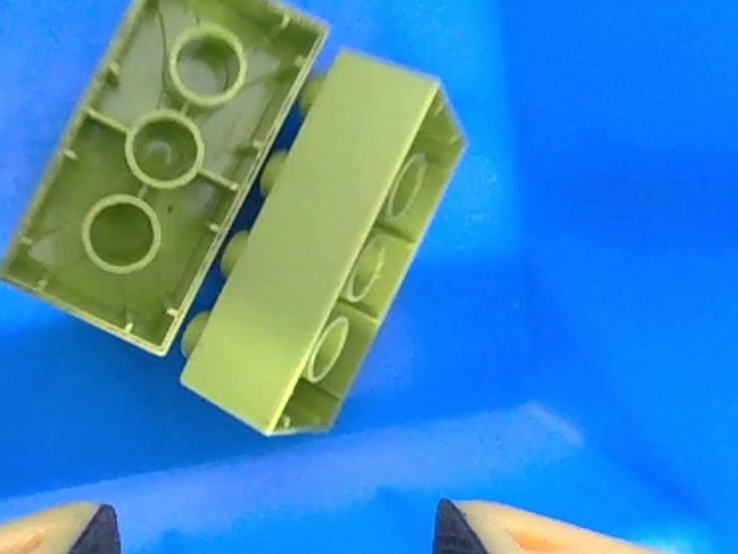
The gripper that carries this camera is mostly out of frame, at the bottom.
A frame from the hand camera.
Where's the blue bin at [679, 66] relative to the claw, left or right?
right

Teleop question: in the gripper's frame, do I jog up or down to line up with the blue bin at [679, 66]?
up

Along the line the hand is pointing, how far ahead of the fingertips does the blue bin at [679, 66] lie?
approximately 4.7 cm

